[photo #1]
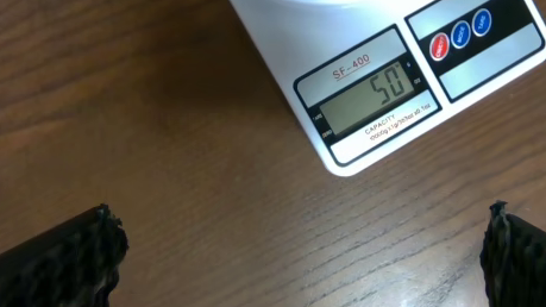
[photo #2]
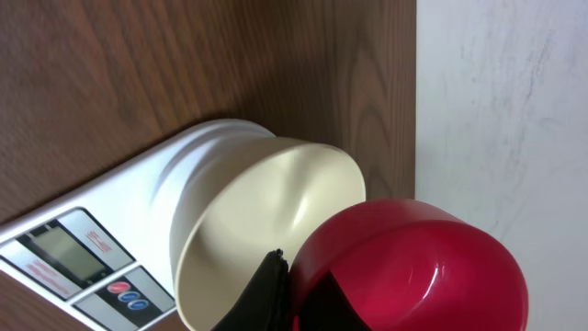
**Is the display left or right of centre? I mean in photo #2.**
left

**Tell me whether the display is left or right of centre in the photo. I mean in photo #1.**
right

